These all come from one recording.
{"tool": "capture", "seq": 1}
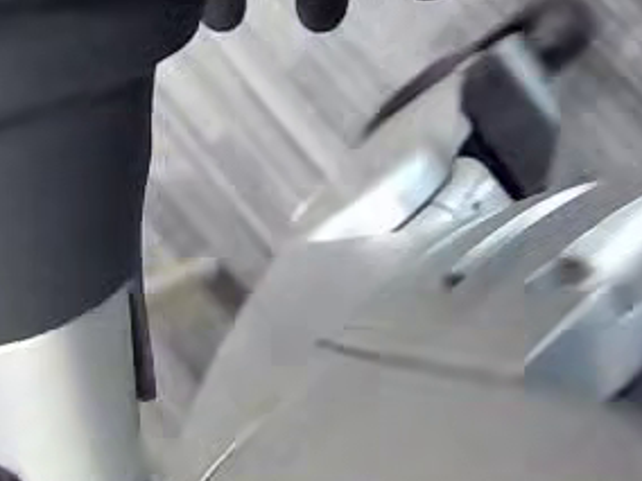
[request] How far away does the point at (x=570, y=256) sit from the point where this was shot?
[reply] 19.2 centimeters
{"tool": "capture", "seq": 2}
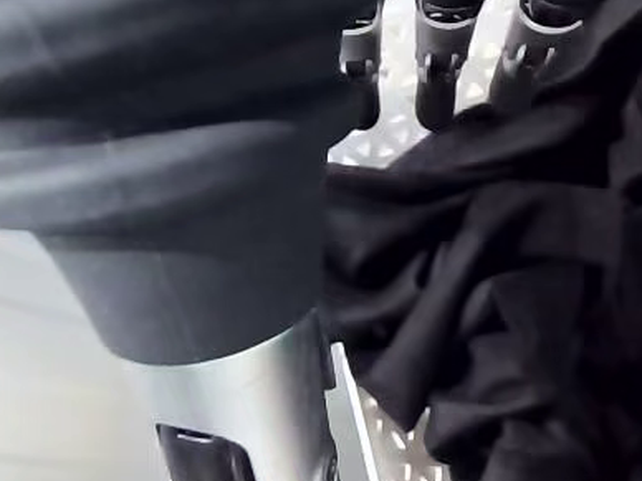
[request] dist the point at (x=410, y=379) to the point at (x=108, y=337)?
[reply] 11.0 centimeters
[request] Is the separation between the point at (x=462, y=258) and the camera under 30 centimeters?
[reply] yes
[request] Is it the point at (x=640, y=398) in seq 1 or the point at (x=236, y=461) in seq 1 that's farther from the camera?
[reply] the point at (x=236, y=461) in seq 1
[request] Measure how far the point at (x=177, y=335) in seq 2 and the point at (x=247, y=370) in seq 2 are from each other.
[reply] 1.0 centimeters
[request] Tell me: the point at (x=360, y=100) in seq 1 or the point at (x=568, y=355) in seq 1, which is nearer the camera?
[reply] the point at (x=568, y=355) in seq 1
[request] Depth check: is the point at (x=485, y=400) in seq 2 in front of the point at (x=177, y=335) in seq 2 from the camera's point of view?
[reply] no
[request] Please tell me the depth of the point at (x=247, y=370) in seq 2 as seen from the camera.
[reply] 6.7 centimeters
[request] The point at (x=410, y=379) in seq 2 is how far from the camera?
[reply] 15.7 centimeters
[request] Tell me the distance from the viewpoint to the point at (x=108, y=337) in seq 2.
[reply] 6.8 centimeters
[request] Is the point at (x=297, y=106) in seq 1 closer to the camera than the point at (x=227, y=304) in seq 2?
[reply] no
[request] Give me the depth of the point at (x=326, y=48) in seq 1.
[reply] 60.5 centimeters
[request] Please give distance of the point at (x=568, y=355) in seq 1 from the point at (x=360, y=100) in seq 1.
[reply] 46.7 centimeters
